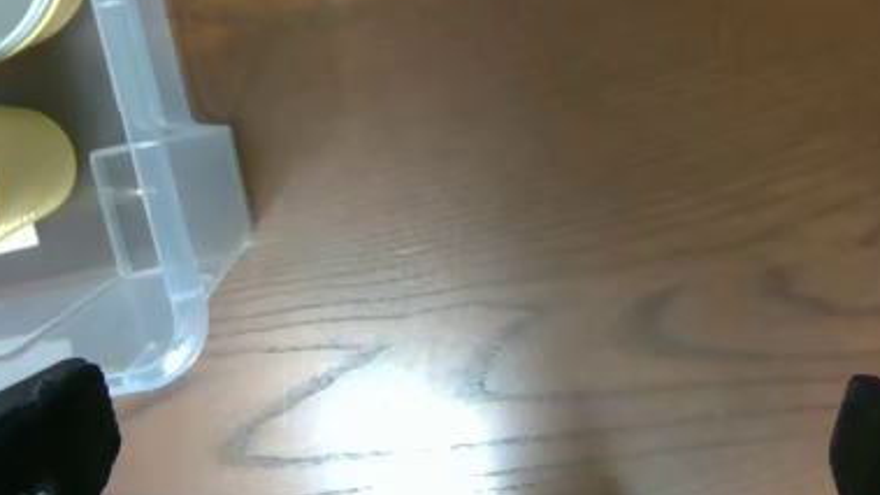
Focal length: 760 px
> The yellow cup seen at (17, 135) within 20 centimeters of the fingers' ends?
No
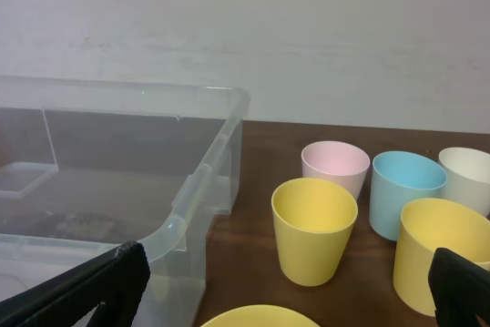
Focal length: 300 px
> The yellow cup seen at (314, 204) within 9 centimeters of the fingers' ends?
No
